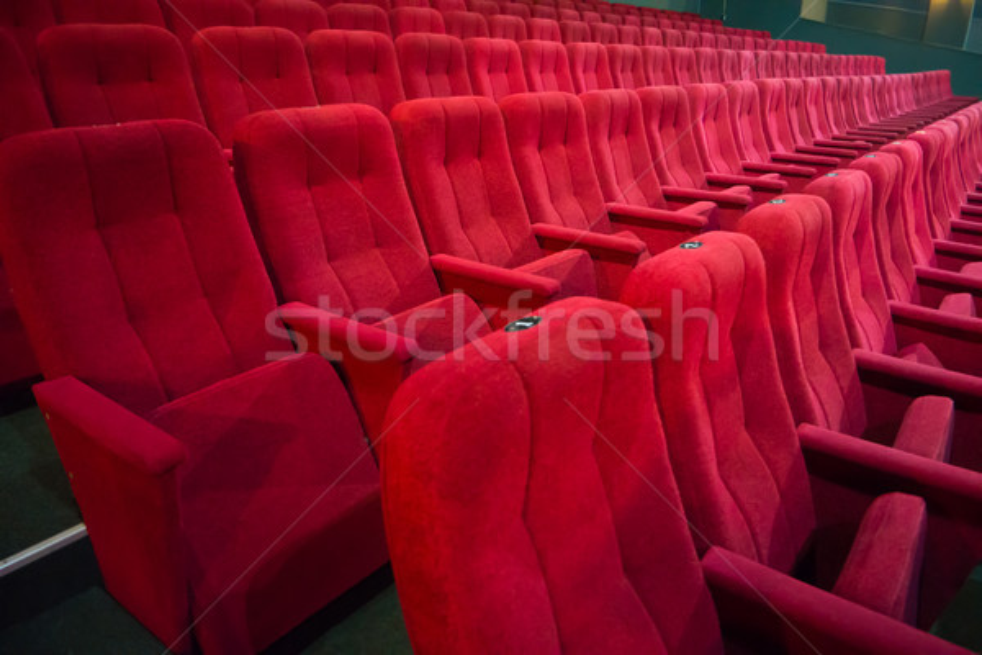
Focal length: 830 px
Measure the straight-line distance from the armrest seen at column 123, row 501 to the seat cushion seen at column 887, row 557. Use meters. A rough figure will do. Just the number.
1.3
Is the camera closer to the seat cushion seen at column 887, row 557 than to the red cinema seat seen at column 346, row 246? Answer yes or no.
Yes.
Say the depth of the armrest seen at column 123, row 501. Use meters. A rough figure will do. Just the number.
1.5
Of the surface at column 725, row 526 and the surface at column 40, row 523, is the latter farther from the camera? Answer yes or no.
Yes.
